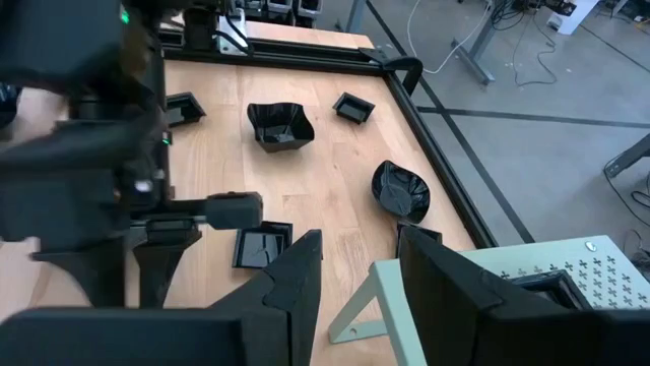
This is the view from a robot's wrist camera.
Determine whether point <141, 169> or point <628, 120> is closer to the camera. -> point <141, 169>
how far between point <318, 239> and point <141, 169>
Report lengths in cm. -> ~13.8 centimetres
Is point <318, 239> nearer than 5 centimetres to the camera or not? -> no
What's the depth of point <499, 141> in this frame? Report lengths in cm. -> ~224.5 centimetres
